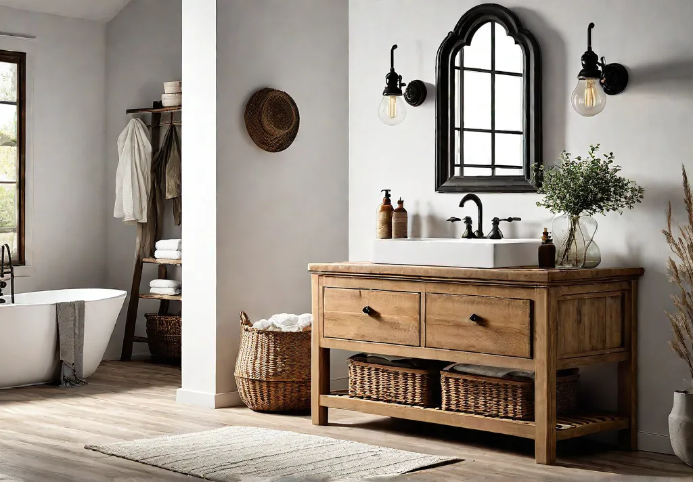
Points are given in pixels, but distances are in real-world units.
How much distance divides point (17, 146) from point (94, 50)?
92cm

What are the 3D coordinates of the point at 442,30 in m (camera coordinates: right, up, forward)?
(0.46, 1.00, 4.29)

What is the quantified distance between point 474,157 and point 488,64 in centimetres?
42

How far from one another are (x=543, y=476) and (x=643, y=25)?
183 centimetres

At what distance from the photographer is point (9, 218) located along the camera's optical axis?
20.1 ft

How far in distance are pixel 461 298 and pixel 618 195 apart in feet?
2.45

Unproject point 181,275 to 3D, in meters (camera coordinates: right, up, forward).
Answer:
(-1.16, -0.24, 6.34)

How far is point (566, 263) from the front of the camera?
11.8 feet

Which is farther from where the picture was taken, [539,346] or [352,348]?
[352,348]

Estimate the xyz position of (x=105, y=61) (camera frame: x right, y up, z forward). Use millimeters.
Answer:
(-1746, 1304, 6574)

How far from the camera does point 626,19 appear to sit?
3.70 metres

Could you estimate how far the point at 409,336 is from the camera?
12.2 ft

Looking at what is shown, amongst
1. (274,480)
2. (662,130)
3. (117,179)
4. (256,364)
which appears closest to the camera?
(274,480)

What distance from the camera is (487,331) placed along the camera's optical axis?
349cm

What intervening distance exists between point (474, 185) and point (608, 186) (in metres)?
0.74

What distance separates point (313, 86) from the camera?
16.2 ft

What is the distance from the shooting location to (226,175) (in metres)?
4.56

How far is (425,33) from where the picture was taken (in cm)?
437

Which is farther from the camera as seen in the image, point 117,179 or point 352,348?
point 117,179

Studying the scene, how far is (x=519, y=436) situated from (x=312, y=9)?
8.54 feet

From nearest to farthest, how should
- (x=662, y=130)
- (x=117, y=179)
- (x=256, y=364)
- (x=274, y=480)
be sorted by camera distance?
(x=274, y=480), (x=662, y=130), (x=256, y=364), (x=117, y=179)

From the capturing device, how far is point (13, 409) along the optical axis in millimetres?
4523

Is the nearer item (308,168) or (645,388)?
(645,388)
